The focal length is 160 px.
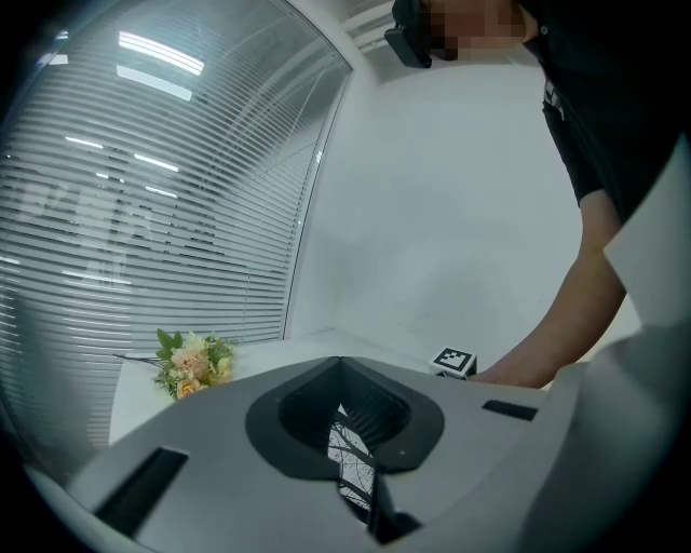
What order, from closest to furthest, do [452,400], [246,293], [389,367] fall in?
[452,400], [389,367], [246,293]

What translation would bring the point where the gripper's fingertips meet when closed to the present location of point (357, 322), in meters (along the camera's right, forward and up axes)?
(0.053, 0.687, -0.179)

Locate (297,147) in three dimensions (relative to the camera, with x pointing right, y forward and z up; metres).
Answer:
(-0.198, 0.553, 0.529)

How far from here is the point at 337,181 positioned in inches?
29.37

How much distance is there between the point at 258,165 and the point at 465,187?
0.827 metres

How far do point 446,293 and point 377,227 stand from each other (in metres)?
0.433

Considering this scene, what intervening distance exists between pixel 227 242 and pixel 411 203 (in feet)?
2.458

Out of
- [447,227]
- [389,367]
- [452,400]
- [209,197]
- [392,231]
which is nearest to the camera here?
[452,400]

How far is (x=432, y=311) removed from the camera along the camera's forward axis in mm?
626

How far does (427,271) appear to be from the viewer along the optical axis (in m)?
0.645

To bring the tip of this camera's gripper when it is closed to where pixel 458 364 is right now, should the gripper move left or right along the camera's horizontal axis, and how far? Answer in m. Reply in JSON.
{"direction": "right", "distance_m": 0.169}

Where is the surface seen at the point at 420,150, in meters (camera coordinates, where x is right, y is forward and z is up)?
(0.381, 0.667, 0.641)

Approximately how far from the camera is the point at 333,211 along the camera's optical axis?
2.532 feet

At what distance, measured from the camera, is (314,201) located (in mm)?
675

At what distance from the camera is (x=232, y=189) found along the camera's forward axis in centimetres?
40.1

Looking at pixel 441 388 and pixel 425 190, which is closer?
pixel 441 388

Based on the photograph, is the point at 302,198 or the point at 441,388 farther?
the point at 302,198

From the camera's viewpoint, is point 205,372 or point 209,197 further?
point 209,197

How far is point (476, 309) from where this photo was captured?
1.758 ft

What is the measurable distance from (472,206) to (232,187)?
0.889 metres

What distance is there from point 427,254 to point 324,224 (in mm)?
483

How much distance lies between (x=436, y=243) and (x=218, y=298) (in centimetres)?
82.1

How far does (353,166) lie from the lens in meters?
0.791

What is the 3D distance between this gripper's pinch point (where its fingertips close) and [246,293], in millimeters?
508

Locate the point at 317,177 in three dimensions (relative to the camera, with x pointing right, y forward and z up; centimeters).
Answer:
(-12.5, 66.4, 44.4)

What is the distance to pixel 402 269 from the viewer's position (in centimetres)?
70.0

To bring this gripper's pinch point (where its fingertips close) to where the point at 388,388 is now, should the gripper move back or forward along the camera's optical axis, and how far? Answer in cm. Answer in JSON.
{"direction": "back", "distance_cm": 4.5}
